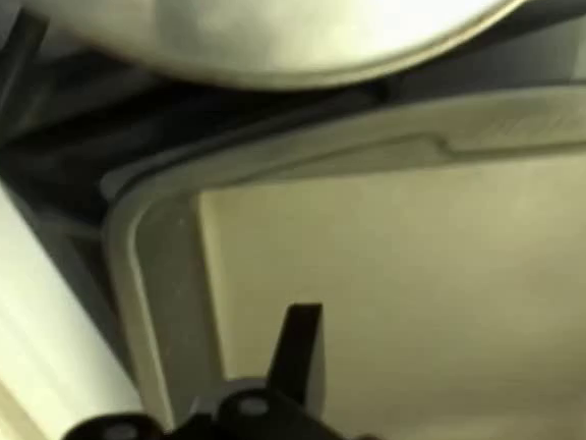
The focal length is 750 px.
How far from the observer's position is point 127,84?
9.65 inches

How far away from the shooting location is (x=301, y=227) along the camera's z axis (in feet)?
0.873

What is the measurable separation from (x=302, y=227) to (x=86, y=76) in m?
0.085

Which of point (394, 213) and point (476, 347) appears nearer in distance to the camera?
point (394, 213)

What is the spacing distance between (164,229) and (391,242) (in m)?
0.095

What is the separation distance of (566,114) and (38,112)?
0.515 ft

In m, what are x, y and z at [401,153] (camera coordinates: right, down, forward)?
(0.028, -0.017, 0.190)

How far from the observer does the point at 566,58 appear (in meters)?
0.257

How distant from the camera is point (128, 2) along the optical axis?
0.461 ft

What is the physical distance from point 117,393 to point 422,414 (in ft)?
0.427

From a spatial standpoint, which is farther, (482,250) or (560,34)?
(482,250)

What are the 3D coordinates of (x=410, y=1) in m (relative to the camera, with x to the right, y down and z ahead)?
(0.023, -0.042, 0.142)

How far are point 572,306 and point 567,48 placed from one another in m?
0.107

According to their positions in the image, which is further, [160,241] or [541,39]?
[541,39]

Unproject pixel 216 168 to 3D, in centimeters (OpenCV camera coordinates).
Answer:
(-1.8, -1.3, 18.8)

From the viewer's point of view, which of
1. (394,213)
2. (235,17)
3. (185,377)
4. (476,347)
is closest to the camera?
(235,17)

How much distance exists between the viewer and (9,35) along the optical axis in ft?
0.770

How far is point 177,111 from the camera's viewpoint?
0.252 meters

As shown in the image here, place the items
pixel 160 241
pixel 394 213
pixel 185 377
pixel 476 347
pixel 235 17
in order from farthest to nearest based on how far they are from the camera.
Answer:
pixel 476 347
pixel 394 213
pixel 185 377
pixel 160 241
pixel 235 17

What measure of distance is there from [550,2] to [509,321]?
13.0cm

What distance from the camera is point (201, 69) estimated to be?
5.87 inches

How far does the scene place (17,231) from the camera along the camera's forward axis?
27.5 cm

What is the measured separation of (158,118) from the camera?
25.3 centimetres
